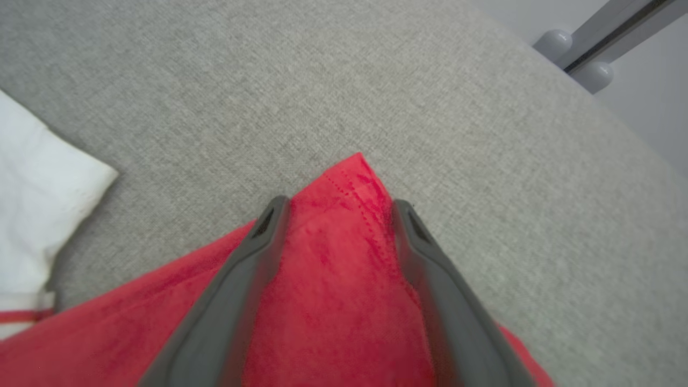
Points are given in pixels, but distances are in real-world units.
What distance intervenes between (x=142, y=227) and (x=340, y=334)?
0.074 metres

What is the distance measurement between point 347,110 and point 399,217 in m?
0.050

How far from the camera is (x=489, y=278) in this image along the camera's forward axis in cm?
10.3

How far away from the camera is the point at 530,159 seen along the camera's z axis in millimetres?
127

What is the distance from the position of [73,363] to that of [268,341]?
5.5 cm

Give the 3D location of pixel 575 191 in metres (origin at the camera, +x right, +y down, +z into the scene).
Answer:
(0.117, 0.001, 0.128)

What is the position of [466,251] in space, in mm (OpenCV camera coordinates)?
(50, 25, 104)

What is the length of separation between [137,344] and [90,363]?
0.014 m

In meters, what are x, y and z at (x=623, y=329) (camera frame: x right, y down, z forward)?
(0.128, 0.064, 0.111)

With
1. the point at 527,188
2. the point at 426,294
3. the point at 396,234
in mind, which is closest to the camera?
the point at 426,294

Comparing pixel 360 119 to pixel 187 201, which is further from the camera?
pixel 360 119

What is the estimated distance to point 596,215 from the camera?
127mm

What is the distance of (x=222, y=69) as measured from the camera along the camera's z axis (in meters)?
0.105

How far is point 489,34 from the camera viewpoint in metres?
0.151

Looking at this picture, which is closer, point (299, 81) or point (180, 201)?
point (180, 201)

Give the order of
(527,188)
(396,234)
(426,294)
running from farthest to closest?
1. (527,188)
2. (396,234)
3. (426,294)

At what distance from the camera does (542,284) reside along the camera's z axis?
10.8 cm

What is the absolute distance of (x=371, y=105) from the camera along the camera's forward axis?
0.378 ft

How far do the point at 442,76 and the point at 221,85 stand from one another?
10.3 centimetres

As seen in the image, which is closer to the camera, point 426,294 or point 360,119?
point 426,294

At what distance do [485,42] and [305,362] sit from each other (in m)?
0.181

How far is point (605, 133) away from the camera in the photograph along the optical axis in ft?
0.487

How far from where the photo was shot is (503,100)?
0.446 feet
